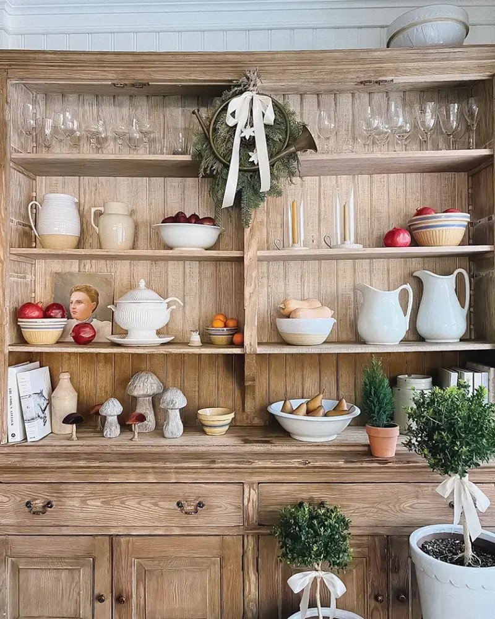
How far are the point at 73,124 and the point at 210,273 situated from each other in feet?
2.70

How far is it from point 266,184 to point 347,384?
3.11 feet

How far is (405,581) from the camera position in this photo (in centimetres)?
170

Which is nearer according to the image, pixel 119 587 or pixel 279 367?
pixel 119 587

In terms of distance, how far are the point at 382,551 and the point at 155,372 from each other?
1.15m

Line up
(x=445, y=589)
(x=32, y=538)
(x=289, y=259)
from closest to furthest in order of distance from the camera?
(x=445, y=589) → (x=32, y=538) → (x=289, y=259)

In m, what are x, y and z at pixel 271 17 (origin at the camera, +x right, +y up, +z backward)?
(0.11, 1.36, -2.22)

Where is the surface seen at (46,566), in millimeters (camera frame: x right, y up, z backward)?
(-725, -924, -1725)

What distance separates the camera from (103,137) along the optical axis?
1952 mm

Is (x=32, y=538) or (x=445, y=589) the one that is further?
(x=32, y=538)

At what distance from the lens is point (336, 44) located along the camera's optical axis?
2.22 m

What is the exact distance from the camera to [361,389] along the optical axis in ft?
7.05

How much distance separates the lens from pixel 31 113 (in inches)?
78.5

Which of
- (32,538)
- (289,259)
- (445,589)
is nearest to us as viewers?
(445,589)

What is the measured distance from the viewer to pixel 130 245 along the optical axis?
2047 millimetres

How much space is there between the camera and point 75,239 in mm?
2039

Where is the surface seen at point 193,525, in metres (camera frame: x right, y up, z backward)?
(-0.19, -0.77, -1.71)

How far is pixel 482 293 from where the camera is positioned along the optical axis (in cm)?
203

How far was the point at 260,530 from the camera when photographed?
67.0 inches

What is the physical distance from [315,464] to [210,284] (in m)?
0.91

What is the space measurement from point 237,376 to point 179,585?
2.76 ft

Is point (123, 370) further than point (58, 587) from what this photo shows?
Yes

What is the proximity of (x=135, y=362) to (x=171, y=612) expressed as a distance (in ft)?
3.23
